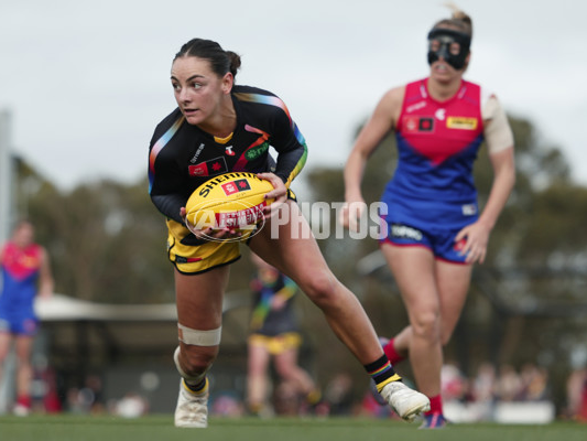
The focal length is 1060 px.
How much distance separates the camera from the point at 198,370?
647cm

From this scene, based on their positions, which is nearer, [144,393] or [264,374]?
[264,374]

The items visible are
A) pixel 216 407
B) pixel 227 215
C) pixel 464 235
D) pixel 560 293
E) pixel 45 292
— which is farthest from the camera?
pixel 560 293

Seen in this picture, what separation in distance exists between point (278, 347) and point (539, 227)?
113ft

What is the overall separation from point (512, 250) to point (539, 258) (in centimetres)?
145

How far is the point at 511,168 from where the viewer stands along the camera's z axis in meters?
7.29

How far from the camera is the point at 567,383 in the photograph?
4171 cm

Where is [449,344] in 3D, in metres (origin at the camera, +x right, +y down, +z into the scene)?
(6.12, 4.85, 41.53)

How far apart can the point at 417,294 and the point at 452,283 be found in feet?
1.15

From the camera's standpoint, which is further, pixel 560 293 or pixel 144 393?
pixel 560 293

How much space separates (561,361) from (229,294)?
1381 centimetres

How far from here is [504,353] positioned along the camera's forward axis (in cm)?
4069

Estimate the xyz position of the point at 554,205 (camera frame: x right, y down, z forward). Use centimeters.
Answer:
(1169, -67, 4756)

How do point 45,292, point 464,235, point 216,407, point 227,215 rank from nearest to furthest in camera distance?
point 227,215
point 464,235
point 45,292
point 216,407

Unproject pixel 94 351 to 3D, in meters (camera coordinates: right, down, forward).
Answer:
(-6.53, 4.27, 34.69)

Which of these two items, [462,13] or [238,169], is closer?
[238,169]

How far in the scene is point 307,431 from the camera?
5.76 metres

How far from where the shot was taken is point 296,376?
14.3m

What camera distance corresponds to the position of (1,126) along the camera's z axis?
1620cm

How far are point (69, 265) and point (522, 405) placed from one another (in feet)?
102

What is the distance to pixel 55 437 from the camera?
189 inches

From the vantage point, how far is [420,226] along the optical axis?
7.14 meters

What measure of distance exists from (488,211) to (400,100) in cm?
98
